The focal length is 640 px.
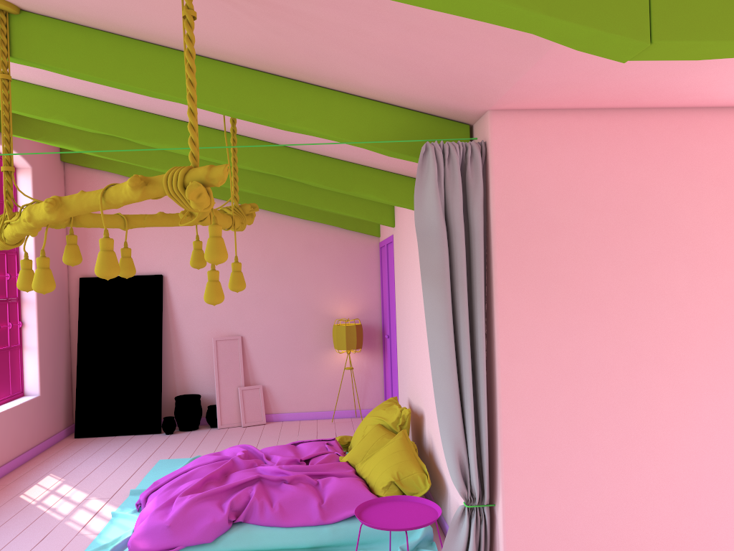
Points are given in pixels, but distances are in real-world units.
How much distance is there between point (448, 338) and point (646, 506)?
1431 millimetres

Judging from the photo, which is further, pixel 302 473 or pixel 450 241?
pixel 302 473

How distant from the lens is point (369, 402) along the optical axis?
944 cm

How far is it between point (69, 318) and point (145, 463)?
115 inches

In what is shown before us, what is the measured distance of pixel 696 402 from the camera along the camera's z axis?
11.6 ft

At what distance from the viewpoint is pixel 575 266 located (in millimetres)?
3468

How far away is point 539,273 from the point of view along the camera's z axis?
345 centimetres

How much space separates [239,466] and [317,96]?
346cm

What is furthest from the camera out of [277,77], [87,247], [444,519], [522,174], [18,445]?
[87,247]

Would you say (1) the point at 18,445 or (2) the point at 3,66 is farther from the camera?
(1) the point at 18,445

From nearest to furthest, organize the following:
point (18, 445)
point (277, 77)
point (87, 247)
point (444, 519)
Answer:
point (277, 77) → point (444, 519) → point (18, 445) → point (87, 247)

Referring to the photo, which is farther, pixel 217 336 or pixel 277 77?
pixel 217 336

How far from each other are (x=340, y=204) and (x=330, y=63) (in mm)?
4258

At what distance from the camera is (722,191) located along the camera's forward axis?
3532 millimetres

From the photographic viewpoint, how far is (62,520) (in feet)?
18.4

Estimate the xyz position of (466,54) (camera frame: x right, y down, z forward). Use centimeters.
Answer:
(43, -99, 276)

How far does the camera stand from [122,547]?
497 centimetres

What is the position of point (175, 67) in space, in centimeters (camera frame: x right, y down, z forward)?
(-109, -122, 362)

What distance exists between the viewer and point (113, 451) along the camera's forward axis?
791 cm

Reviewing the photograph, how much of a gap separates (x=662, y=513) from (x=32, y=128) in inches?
286

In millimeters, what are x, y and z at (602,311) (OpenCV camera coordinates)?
(1290, 154, 3483)

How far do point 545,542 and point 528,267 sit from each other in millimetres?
1497

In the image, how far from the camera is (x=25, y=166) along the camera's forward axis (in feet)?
26.2
